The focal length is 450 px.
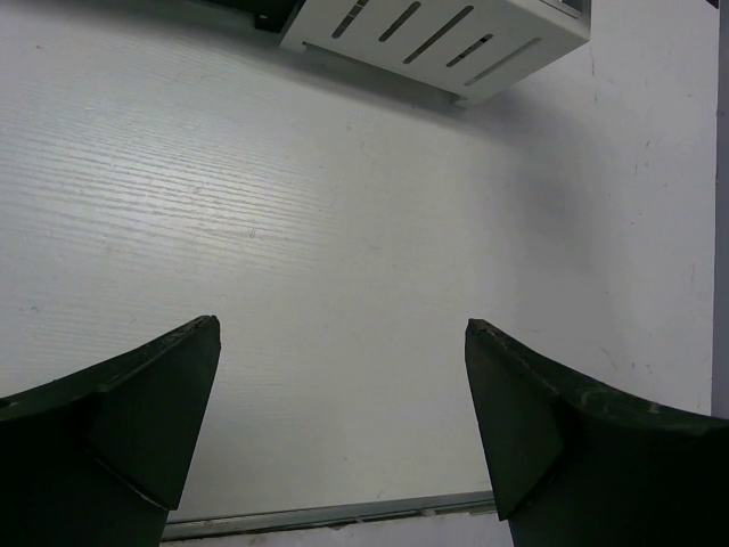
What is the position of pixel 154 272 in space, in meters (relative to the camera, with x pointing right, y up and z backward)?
(-0.136, 0.003, -0.299)

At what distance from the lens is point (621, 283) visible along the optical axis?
52.5 cm

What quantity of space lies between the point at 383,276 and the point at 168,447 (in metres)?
0.281

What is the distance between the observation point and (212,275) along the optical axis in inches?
12.47

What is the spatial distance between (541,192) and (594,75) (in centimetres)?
17.4

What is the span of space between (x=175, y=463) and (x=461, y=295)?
0.335 metres

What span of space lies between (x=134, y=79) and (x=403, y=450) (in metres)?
0.350

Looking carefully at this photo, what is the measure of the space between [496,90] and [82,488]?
40.8cm

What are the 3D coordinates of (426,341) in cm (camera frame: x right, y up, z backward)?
(6.3, -5.6, -39.7)

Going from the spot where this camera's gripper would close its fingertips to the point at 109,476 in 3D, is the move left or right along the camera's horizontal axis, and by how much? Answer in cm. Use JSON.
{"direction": "left", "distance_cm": 4.2}

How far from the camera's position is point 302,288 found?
347mm

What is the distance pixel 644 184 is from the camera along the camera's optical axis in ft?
1.818

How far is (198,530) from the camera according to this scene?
0.306m

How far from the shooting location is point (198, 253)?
0.313 m

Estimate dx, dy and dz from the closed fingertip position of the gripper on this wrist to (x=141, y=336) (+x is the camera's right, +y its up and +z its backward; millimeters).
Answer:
(-137, -22, -145)

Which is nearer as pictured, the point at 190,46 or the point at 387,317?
the point at 190,46

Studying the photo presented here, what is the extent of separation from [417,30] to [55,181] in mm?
260

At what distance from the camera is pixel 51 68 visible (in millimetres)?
277

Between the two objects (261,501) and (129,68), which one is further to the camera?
(261,501)

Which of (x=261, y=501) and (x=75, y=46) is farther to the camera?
(x=261, y=501)

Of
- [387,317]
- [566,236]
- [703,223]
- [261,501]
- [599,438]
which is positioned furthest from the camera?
[703,223]

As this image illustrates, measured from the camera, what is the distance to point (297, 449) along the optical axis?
1.116 ft

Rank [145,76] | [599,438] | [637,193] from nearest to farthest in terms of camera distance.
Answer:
[599,438], [145,76], [637,193]

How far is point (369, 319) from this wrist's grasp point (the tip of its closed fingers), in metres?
0.224

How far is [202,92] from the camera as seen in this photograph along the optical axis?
0.318 meters

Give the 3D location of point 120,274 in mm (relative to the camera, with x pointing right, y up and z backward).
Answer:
(-154, 2, -290)

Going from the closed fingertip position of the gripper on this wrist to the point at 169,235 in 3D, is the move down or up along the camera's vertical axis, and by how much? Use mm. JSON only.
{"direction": "up", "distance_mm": 46}
